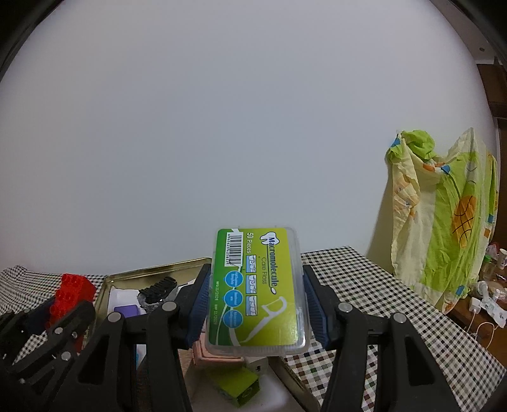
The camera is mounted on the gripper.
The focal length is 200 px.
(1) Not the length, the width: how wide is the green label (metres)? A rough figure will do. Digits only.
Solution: 0.04
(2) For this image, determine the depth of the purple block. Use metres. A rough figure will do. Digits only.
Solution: 0.21
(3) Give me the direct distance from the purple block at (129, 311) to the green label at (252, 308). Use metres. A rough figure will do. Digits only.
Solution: 0.23
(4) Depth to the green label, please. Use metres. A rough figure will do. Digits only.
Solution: 0.09
